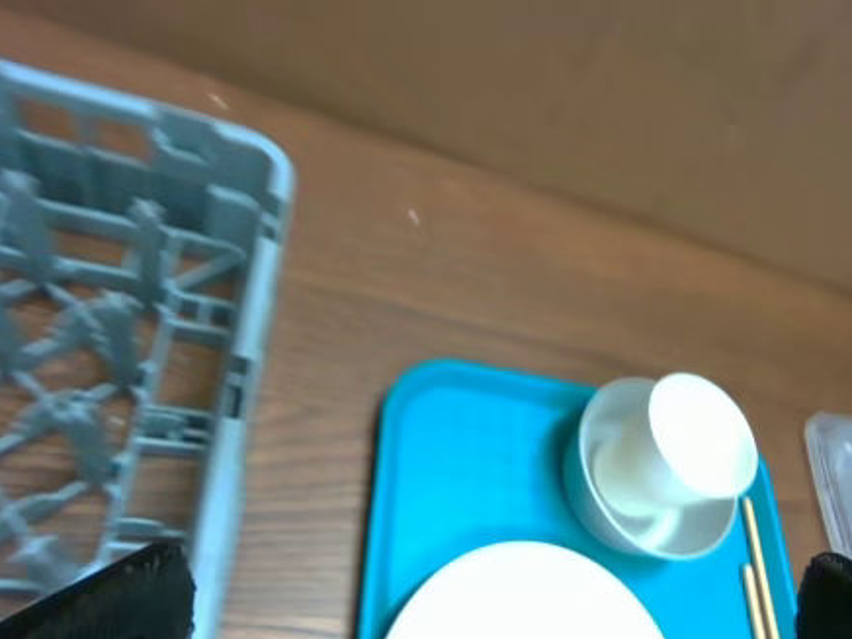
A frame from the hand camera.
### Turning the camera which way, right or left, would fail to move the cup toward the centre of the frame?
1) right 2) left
2) left

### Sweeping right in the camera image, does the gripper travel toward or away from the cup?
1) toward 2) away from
1) toward

